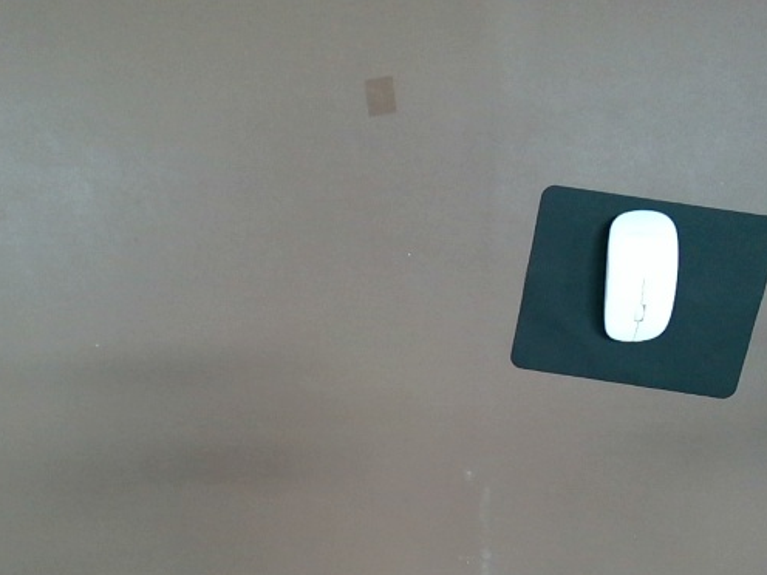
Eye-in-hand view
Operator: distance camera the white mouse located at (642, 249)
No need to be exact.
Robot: 0.50 m.
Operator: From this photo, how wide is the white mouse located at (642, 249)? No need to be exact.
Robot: 0.06 m.
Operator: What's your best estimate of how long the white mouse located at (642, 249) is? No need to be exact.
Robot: 0.11 m.
